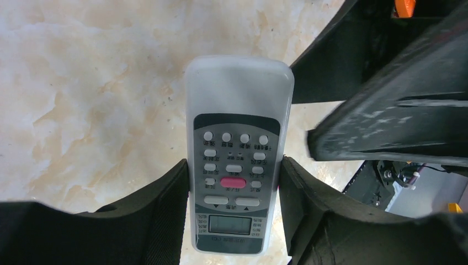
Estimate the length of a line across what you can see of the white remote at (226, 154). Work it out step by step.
Physical span ≈ 5.1 cm
Edge pixels: (188, 152), (281, 158)
Span in pixels = √((281 - 188)² + (158 - 152)²) = 93 px
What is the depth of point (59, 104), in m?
0.174
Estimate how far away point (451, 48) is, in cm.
7.9
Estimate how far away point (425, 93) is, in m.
0.087
